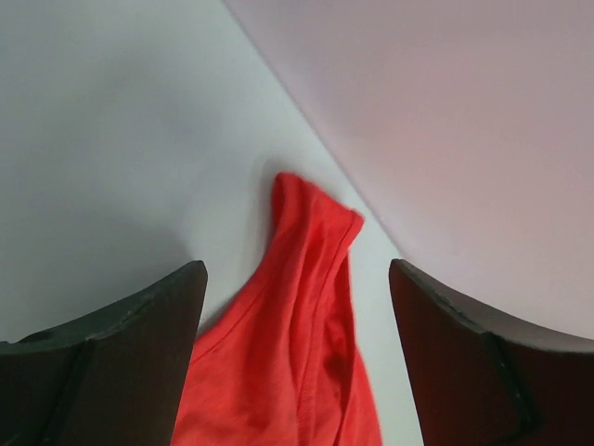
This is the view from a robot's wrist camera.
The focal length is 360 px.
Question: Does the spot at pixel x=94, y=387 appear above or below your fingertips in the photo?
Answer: Below.

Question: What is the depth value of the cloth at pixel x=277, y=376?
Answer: Roughly 0.179 m.

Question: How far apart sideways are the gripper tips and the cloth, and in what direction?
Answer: Left by 0.009 m.

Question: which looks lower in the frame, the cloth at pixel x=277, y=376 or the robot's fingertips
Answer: The cloth at pixel x=277, y=376.

